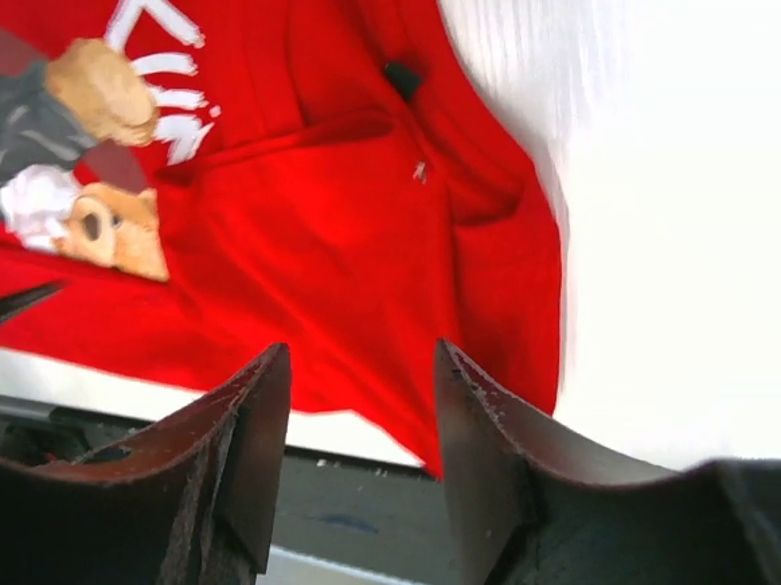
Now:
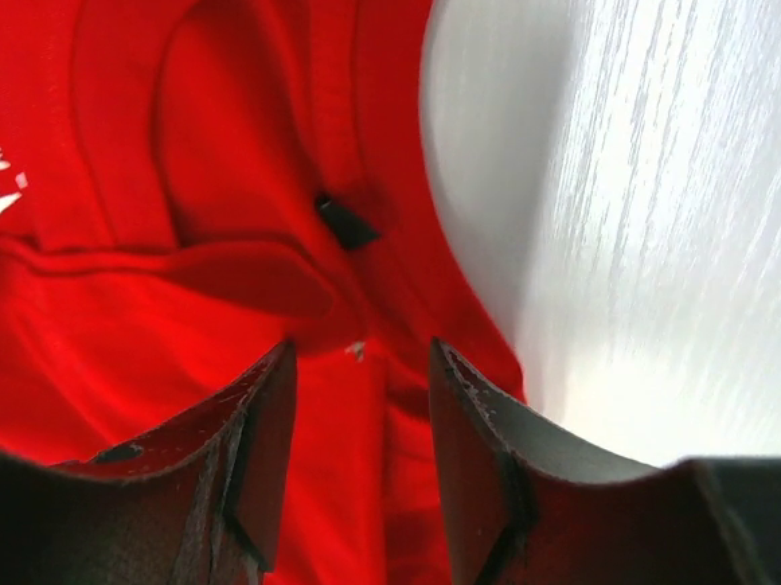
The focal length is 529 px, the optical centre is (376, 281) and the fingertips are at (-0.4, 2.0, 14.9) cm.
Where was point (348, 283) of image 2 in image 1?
[405, 123]
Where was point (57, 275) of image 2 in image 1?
[234, 161]
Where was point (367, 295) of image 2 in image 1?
[419, 133]
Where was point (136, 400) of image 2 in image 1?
[287, 257]
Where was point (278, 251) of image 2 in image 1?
[366, 116]
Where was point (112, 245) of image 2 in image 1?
[265, 134]
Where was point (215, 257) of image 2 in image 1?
[326, 128]
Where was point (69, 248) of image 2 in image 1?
[241, 142]
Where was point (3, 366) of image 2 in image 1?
[204, 246]
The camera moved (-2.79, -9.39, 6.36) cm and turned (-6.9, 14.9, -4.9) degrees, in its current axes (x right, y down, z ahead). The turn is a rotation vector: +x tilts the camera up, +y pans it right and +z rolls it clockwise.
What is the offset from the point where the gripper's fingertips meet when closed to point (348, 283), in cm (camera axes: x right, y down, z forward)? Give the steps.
Same point in image 1: (405, 123)
Lens distortion: small
With the camera's turn undone = (405, 123) rotated by (6.9, -14.9, 4.9) degrees = (281, 44)
Shift in y = 44 - 283 = -239 px
Pixels from centre = 44 - 281 = -237 px
Depth = (focal length * move down - pixels from centre * move ahead) / shift = (529 * (-9.39) - (-237) * 6.36) / (-239) = (-4967.31 - (-1507.32)) / (-239) = -3459.99 / (-239) = 14.5 cm
Right of the camera = (x - centre x) * depth / focal length = (348 - 376) * 14.5 / 529 = -0.8 cm
Down from the camera = (y - centre y) * depth / focal length = (283 - 281) * 14.5 / 529 = 0.1 cm
From the fingertips = (right, down, depth) - fingertips = (-0.8, 0.1, 14.5) - (-0.4, 2.0, 14.9) = (-0.4, -1.9, -0.4) cm
Is that point where the fingertips would close? maybe
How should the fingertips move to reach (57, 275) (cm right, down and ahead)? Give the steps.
Same point in image 1: (234, 161)
Lens distortion: small
With the camera's turn undone = (234, 161) rotated by (6.9, -14.9, 4.9) degrees = (78, 53)
Shift in y = 53 - 275 = -222 px
Pixels from centre = 53 - 281 = -228 px
Depth = (focal length * move down - pixels from centre * move ahead) / shift = (529 * (-9.39) - (-228) * 6.36) / (-222) = (-4967.31 - (-1450.08)) / (-222) = -3517.23 / (-222) = 15.8 cm
Right of the camera = (x - centre x) * depth / focal length = (57 - 376) * 15.8 / 529 = -9.5 cm
Down from the camera = (y - centre y) * depth / focal length = (275 - 281) * 15.8 / 529 = -0.2 cm
From the fingertips = (right, down, depth) - fingertips = (-9.5, -0.2, 15.8) - (-0.4, 2.0, 14.9) = (-9.1, -2.2, 0.9) cm
Is that point where the fingertips would close? no
